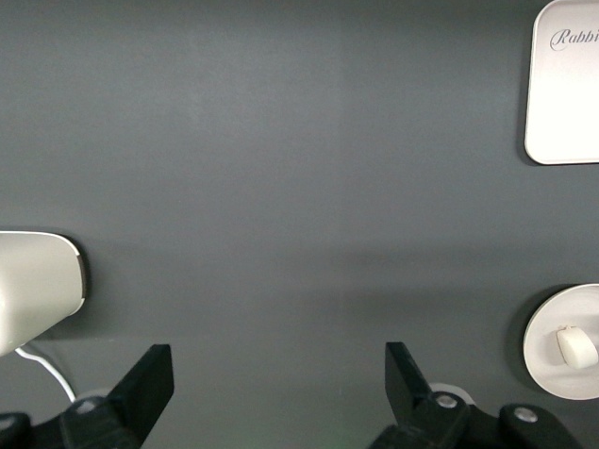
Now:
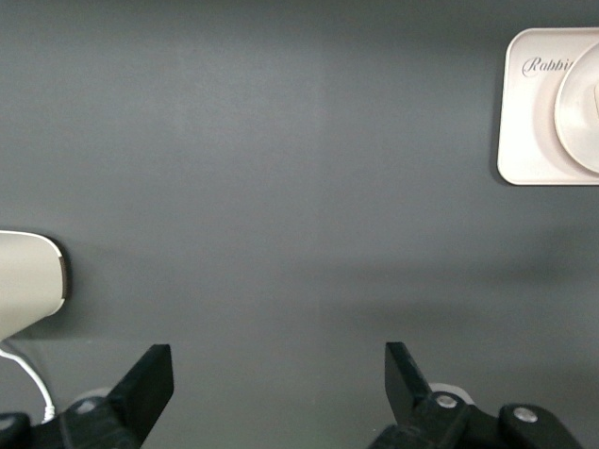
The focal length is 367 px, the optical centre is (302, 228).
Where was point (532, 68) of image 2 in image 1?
[561, 41]
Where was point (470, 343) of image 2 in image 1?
[498, 329]
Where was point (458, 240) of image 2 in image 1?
[485, 223]
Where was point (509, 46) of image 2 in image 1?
[537, 18]
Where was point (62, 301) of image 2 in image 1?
[82, 300]
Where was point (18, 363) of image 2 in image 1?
[41, 364]
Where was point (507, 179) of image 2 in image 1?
[535, 159]
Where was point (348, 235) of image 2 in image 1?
[372, 223]
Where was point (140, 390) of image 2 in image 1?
on the gripper
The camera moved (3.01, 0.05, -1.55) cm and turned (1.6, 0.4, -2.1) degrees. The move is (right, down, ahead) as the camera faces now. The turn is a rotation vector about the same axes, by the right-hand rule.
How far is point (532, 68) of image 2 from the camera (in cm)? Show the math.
Match in image 1: (561, 41)
Lens distortion: small
Corrected for the turn = (561, 41) rotated by (-1.6, -0.4, 2.1) degrees = (560, 64)
Disparity in x = 560 - 532 = 28 px
Pixels from centre = 560 - 302 = 258 px
Depth = (focal length * move right - pixels from centre * move ahead) / disparity = (367 * 3.01 - 258 * (-1.55)) / 28 = (1104.67 - (-399.9)) / 28 = 1504.57 / 28 = 53.7 cm
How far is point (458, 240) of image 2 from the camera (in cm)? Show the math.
Match in image 1: (485, 223)
Lens distortion: small
Corrected for the turn = (485, 223) rotated by (-1.6, -0.4, 2.1) degrees = (482, 240)
Disparity in x = 482 - 458 = 24 px
Pixels from centre = 482 - 302 = 180 px
Depth = (focal length * move right - pixels from centre * move ahead) / disparity = (367 * 3.01 - 180 * (-1.55)) / 24 = (1104.67 - (-279)) / 24 = 1383.67 / 24 = 57.7 cm
